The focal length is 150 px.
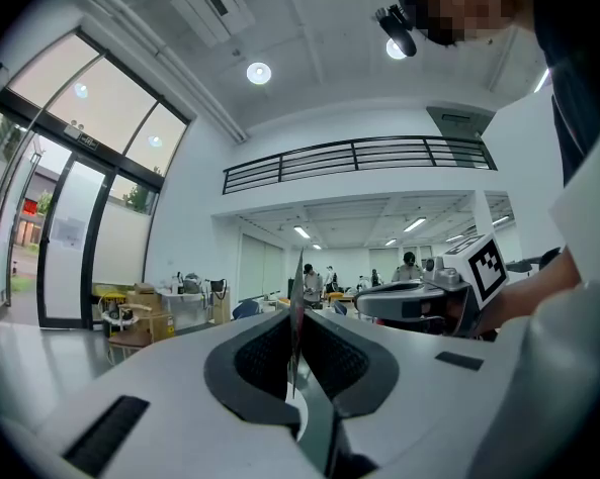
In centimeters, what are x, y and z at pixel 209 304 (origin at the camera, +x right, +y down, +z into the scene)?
(-171.3, 126.0, 254.0)

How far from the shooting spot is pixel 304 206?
3.55 meters

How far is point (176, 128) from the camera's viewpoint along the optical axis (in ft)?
8.41

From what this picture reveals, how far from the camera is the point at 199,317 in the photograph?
9.108ft

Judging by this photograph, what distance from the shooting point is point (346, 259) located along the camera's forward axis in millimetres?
6986

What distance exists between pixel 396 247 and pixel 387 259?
0.77m

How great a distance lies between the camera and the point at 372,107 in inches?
118.62

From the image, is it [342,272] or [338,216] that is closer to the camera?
[338,216]

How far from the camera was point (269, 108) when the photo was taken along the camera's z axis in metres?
3.63

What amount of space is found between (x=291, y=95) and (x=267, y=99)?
753 mm

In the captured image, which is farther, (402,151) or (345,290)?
(345,290)

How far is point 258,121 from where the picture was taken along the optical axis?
3757mm

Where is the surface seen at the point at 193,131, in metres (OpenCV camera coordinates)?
(-2.600, -2.647, 2.796)

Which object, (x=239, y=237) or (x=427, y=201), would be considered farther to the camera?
(x=239, y=237)

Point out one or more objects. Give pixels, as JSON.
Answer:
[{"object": "tea bag packet", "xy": [297, 304]}]

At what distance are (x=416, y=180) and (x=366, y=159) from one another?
1.09 meters

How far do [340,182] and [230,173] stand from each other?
3.12 m

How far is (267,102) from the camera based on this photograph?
11.763 ft
